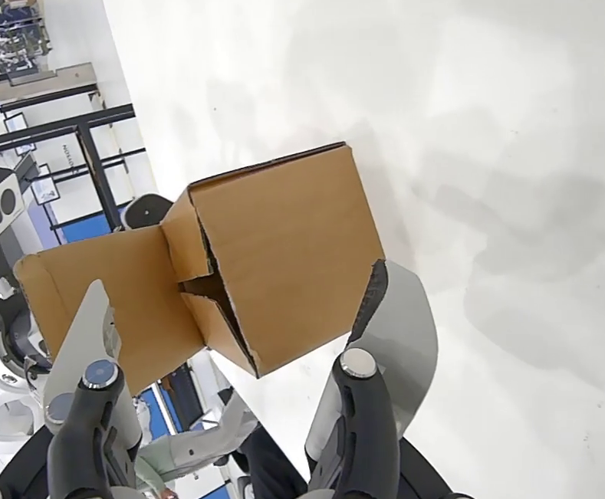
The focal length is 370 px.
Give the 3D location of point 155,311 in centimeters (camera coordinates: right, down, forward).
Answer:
(-8.1, 3.3, 18.7)

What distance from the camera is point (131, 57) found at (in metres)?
0.405

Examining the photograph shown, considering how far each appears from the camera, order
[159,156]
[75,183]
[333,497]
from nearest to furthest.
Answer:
[333,497] → [159,156] → [75,183]

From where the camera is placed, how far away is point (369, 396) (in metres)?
0.078

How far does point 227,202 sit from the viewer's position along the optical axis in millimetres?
134

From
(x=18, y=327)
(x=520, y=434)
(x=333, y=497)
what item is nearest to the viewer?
(x=333, y=497)

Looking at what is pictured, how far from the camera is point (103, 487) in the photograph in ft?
0.182

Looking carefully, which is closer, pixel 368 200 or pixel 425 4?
pixel 425 4

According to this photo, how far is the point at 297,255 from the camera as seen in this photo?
146mm

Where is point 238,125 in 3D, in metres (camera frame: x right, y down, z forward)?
(-0.048, -0.088, 0.257)

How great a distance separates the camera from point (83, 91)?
3.181 m

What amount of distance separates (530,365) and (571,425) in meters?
0.023

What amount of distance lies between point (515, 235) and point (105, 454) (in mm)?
128

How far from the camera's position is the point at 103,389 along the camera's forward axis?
77mm

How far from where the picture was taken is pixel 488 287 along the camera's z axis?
0.451 ft

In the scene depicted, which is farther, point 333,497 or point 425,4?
point 425,4

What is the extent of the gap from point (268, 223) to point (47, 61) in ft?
17.849

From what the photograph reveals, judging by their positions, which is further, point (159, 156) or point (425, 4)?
point (159, 156)

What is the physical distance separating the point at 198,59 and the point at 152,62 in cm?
11.9

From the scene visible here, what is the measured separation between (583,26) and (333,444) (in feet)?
0.361

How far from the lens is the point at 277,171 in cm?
14.4

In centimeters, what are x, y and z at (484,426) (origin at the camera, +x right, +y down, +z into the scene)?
(7.7, 7.5, 16.1)
